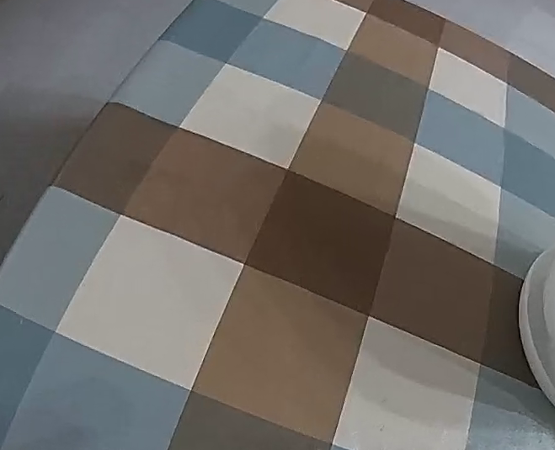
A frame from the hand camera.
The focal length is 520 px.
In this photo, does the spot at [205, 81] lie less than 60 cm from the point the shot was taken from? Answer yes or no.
yes
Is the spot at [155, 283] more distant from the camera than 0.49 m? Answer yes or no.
no
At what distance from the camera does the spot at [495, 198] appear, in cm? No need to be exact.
Its depth is about 31 cm.
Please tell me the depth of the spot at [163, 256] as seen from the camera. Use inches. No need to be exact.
I'd say 9 in.
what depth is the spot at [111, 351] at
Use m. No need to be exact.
About 0.20 m.
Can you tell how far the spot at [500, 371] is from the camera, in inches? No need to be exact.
9 in, roughly.
